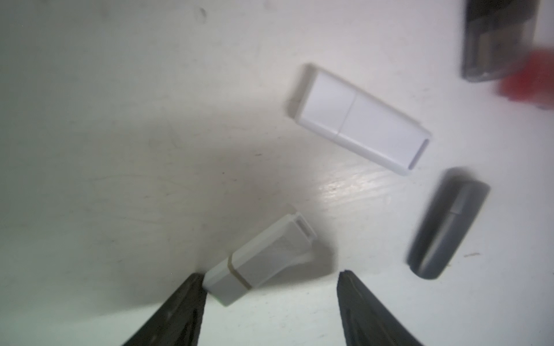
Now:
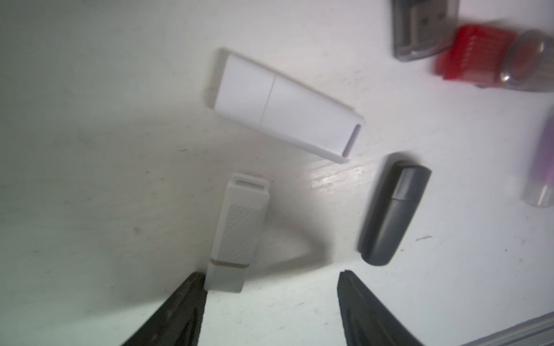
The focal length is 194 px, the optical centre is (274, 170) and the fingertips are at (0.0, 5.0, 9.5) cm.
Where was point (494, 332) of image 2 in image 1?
out of view
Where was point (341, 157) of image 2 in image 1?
[406, 169]
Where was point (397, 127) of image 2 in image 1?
[458, 143]
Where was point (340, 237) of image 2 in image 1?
[390, 247]
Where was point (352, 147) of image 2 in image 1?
[418, 161]
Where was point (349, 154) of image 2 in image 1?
[414, 166]
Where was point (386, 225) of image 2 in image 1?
[440, 238]
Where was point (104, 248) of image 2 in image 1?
[171, 243]
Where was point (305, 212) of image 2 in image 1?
[360, 221]
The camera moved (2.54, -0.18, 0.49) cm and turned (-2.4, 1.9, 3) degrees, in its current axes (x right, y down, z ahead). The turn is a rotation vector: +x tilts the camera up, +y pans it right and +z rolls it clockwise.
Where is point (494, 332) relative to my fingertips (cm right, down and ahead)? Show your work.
In image 1: out of view, so can't triangulate
Depth by eye: about 15.6 cm
Right of the camera: about 17.7 cm
Down from the camera: about 12.2 cm
Offset = (right, down, depth) - fingertips = (17.7, 12.2, 15.6) - (0.0, 5.0, 9.5) = (17.7, 7.2, 6.1) cm
Between the fingers? no
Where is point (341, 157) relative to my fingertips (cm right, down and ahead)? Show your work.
In image 1: (406, 169)
Lens distortion: small
Corrected for the turn = (406, 169) rotated by (2.4, -1.9, -3) degrees = (397, 154)
Disparity in x = 397 - 341 = 56 px
Pixels from centre = 397 - 274 = 123 px
Depth = (focal length * move right - pixels from centre * move ahead) / disparity = (194 * 2.54 - 123 * 0.49) / 56 = (492.76 - 60.27) / 56 = 432.49 / 56 = 7.7 cm
Right of the camera = (x - centre x) * depth / focal length = (341 - 274) * 7.7 / 194 = 2.7 cm
Down from the camera = (y - centre y) * depth / focal length = (157 - 170) * 7.7 / 194 = -0.5 cm
Offset = (right, down, depth) - fingertips = (2.7, -0.5, 7.7) - (0.0, 5.0, 9.5) = (2.7, -5.5, -1.8) cm
Between the fingers? no
